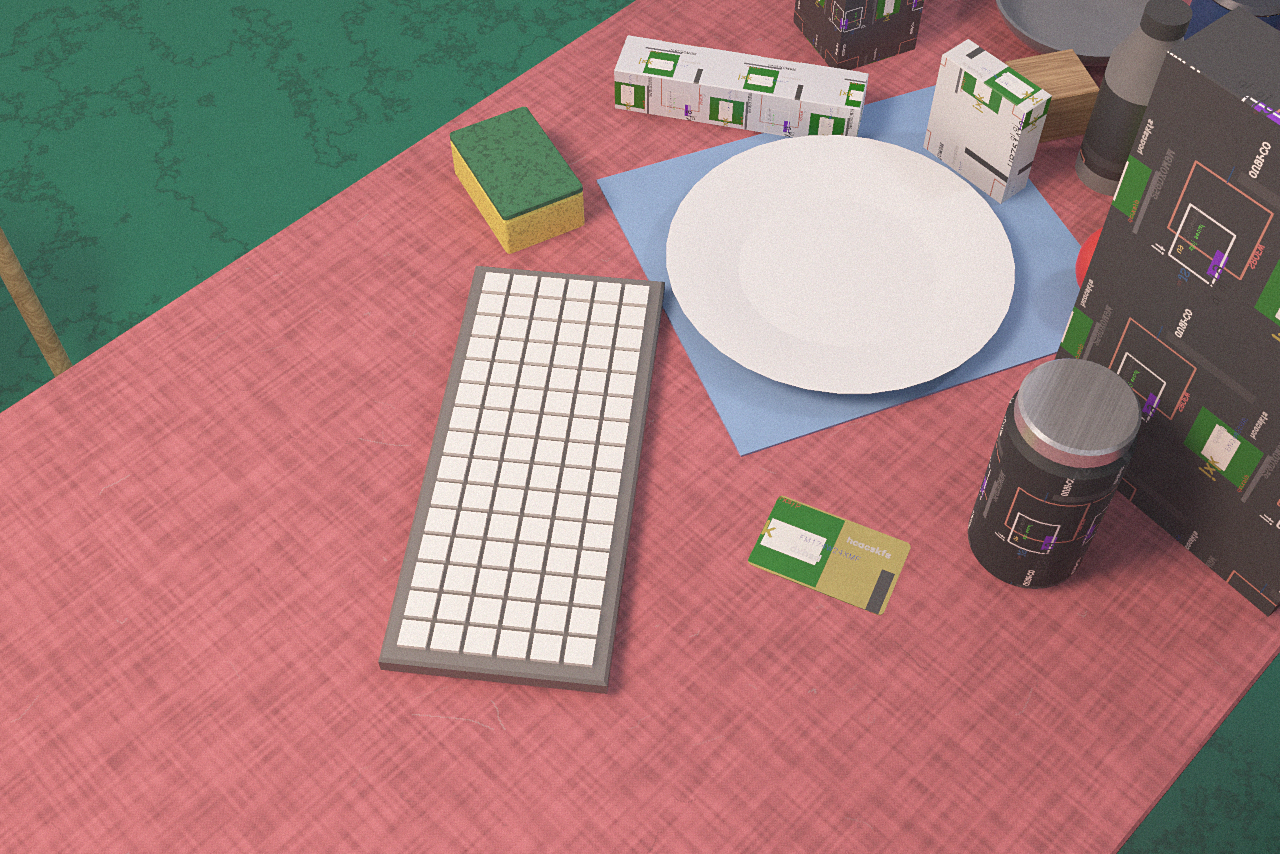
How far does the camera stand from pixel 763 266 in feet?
3.286

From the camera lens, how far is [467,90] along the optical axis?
8.203 ft

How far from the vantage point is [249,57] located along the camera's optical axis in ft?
8.375

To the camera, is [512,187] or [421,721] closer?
[421,721]

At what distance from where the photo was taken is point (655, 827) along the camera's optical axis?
776 millimetres

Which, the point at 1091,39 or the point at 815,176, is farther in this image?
the point at 1091,39

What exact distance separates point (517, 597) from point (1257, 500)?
0.417 m

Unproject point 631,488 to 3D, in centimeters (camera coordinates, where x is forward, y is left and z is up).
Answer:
(88.3, 0.5, -3.7)

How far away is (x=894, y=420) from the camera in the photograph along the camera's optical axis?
932 millimetres

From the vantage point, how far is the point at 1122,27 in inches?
45.33

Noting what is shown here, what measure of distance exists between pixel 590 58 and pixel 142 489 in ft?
1.593

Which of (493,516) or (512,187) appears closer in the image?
(493,516)

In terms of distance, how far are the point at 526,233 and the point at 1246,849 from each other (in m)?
1.242

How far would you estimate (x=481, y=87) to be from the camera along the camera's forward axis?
8.217 feet

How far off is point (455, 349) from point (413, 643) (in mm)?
216

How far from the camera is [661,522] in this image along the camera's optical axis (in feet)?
2.913

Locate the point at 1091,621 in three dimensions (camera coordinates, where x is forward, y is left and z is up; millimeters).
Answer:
(847, -263, -113)
